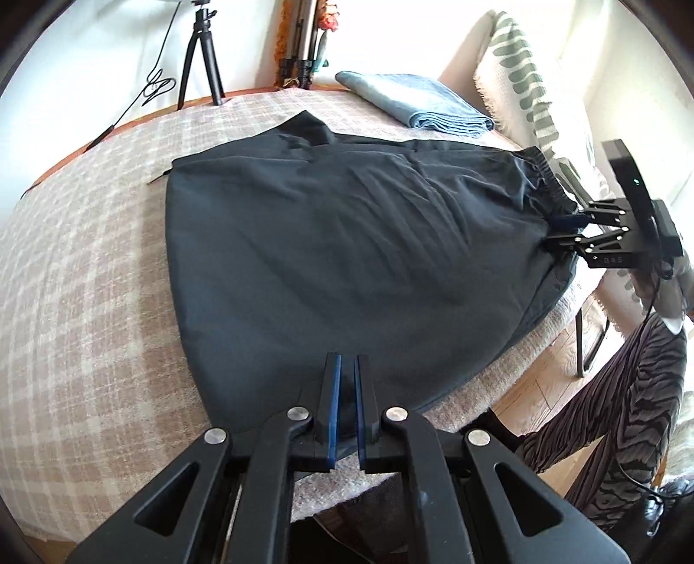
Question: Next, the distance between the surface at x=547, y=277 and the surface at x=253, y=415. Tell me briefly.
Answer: Best guess: 24.8 cm.

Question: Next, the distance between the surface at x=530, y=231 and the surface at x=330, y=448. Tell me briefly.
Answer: Best guess: 25.9 cm.

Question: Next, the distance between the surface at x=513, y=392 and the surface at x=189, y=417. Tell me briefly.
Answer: Best guess: 67.8 cm.

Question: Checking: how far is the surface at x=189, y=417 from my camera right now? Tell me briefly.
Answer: Around 11.0 cm.

